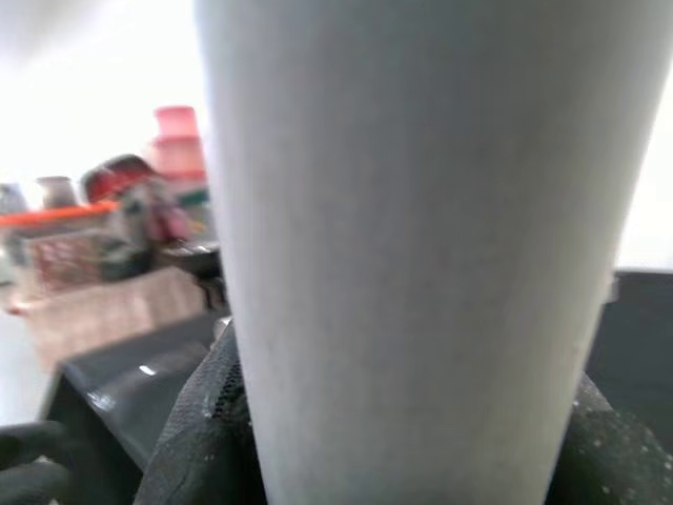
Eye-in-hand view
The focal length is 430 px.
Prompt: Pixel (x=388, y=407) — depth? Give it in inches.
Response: 2.2 inches

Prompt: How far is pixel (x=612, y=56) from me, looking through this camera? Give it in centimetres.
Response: 4.2 centimetres

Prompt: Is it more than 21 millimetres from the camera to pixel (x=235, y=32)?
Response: Yep

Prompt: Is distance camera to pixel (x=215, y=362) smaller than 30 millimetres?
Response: Nope

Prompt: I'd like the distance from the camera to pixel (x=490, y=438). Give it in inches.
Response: 2.3 inches

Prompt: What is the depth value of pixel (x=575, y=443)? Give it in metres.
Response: 0.068 metres

